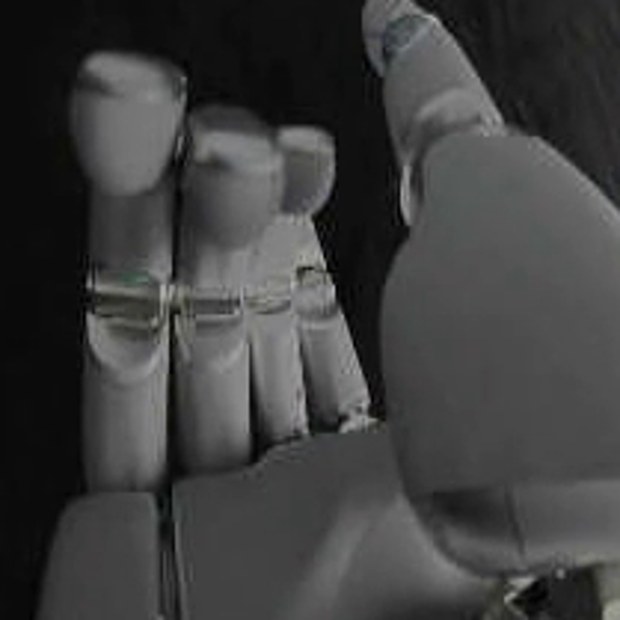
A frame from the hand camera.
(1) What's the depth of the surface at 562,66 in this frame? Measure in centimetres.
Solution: 102.0 cm
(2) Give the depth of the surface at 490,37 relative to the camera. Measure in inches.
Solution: 32.7 in
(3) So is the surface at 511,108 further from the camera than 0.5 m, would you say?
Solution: yep
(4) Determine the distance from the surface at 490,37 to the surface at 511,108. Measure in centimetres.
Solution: 16.4 cm
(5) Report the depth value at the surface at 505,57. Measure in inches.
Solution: 34.2 in
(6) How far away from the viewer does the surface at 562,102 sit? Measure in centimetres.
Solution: 102.9 cm
